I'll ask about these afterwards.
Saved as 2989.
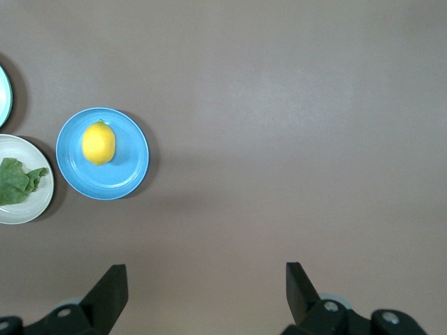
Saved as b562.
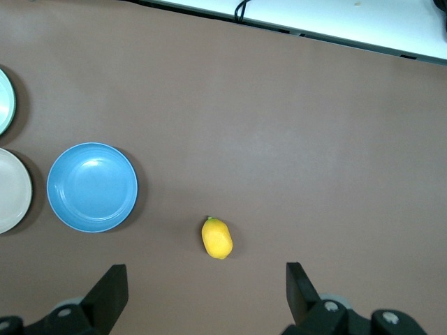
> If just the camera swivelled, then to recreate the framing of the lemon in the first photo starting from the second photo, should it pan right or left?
Right
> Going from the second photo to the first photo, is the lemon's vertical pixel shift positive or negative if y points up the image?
Positive
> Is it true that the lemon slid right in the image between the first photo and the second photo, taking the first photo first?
Yes
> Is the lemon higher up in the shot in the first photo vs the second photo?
Yes
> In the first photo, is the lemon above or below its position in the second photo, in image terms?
Above
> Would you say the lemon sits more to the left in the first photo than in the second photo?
Yes
